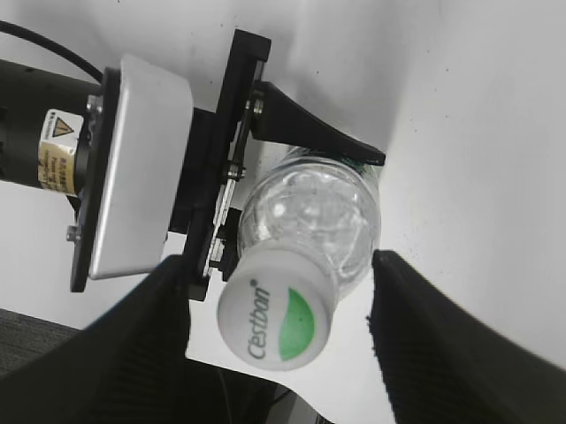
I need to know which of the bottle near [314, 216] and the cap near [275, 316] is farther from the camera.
My answer is the bottle.
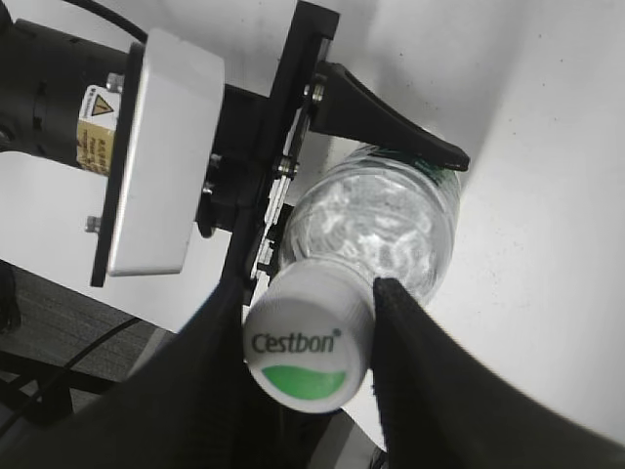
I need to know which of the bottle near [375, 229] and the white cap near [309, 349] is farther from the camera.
My answer is the bottle.
